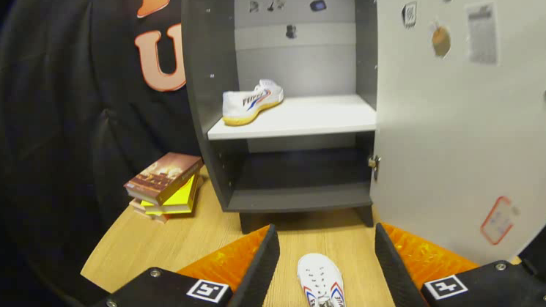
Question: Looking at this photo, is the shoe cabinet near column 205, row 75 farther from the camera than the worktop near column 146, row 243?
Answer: No

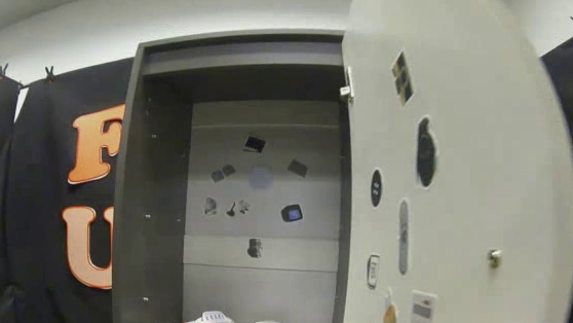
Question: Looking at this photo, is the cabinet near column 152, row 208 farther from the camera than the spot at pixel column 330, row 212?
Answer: No

